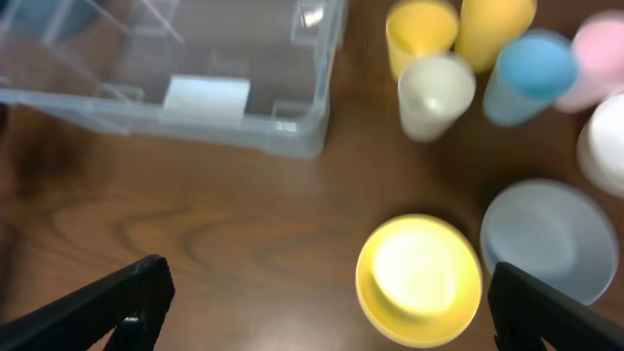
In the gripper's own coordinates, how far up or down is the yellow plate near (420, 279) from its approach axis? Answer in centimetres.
The TCP, moving up or down in gripper coordinates to center on the yellow plate near (420, 279), needs to go 19.1 centimetres down.

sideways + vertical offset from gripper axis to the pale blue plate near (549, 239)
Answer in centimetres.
In the gripper's frame, pointing the fingers straight at the pale blue plate near (549, 239) calls for a shift of 23.9 centimetres right and 14.9 centimetres down.

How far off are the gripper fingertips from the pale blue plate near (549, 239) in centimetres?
The fingertips are 35.8 centimetres from the pale blue plate near (549, 239).

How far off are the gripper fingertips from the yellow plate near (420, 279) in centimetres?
The fingertips are 29.8 centimetres from the yellow plate near (420, 279).

